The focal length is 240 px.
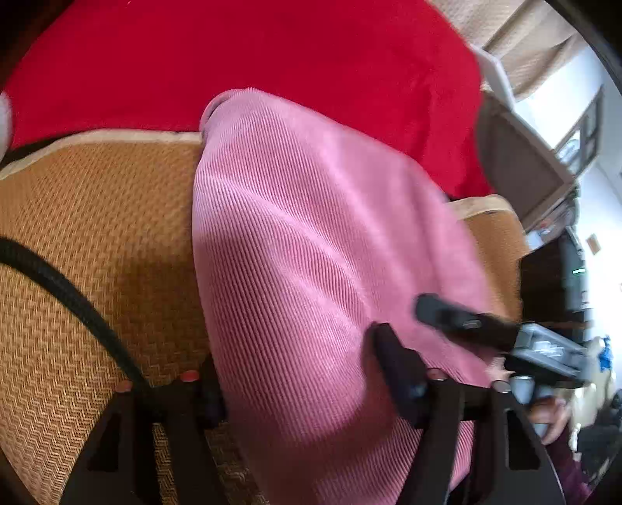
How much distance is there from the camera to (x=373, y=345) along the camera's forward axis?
11.0 centimetres

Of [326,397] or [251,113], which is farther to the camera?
[251,113]

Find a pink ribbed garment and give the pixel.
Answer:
(311, 252)

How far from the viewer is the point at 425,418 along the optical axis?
0.215 feet

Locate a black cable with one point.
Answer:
(70, 294)

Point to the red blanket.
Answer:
(272, 58)

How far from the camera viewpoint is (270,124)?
0.428 ft

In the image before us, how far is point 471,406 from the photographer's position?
6.5 centimetres

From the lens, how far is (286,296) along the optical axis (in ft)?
0.304

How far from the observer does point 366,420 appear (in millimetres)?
86

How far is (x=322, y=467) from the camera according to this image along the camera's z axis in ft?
0.239

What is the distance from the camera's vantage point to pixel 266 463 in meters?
0.075

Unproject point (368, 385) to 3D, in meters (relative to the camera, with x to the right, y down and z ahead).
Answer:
(0.028, 0.055, 0.097)

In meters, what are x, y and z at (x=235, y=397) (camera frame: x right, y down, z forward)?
(-0.030, 0.054, 0.083)

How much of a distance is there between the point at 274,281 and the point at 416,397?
0.242ft

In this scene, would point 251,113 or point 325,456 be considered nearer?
point 325,456

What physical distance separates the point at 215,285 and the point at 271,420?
6.0cm

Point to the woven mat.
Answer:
(97, 218)

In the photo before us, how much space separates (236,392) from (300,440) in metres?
0.032

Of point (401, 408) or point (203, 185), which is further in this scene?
point (203, 185)
